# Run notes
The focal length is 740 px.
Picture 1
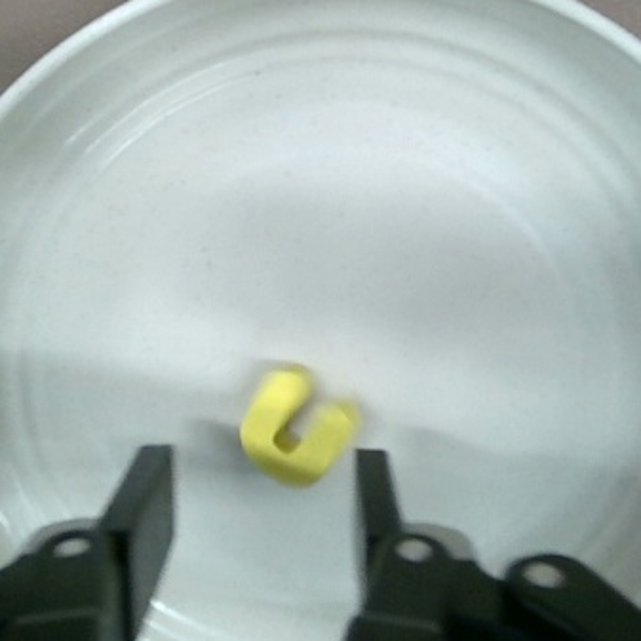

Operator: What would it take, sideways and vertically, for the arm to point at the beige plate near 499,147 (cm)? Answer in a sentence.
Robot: To face the beige plate near 499,147 head-on, the hand should translate 5.2 centimeters to the right and 7.7 centimeters up.
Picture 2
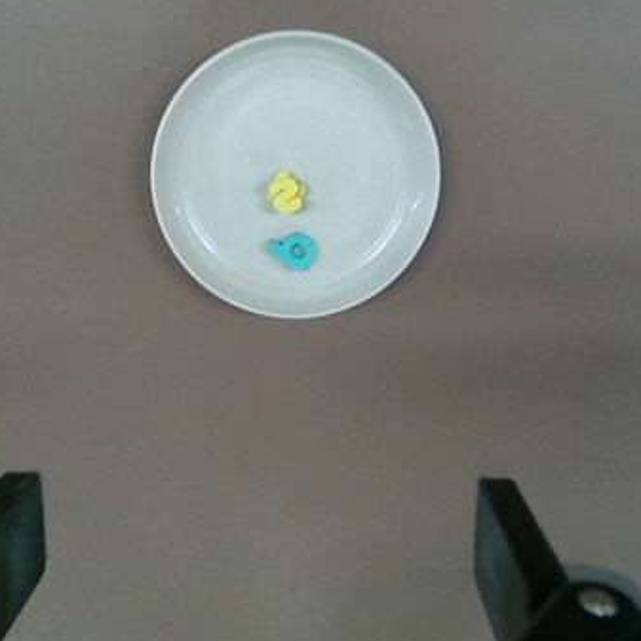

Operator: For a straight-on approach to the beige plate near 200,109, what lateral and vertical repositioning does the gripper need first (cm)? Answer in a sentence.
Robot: Aiming the tool tip at the beige plate near 200,109 without moving forward requires 6.4 centimeters to the left and 9.9 centimeters up.
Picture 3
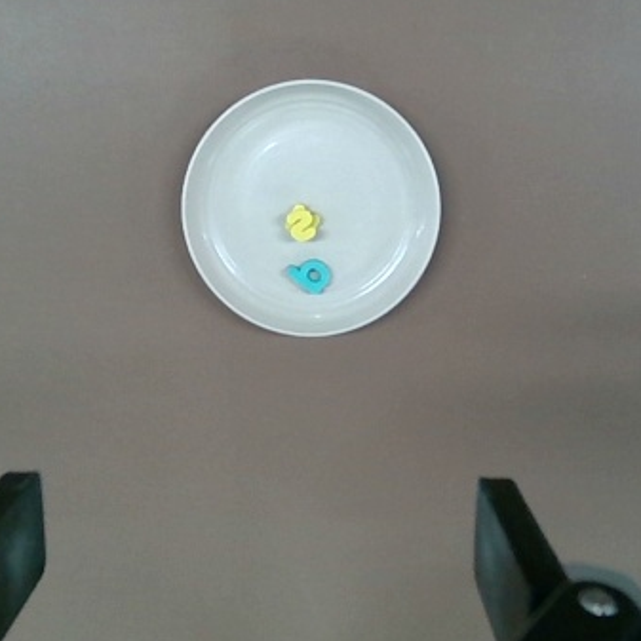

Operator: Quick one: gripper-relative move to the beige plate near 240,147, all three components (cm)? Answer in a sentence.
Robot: Measured from the fingertips in the gripper frame, the beige plate near 240,147 lies 4.3 centimeters to the left, 7.2 centimeters up and 42.2 centimeters forward.
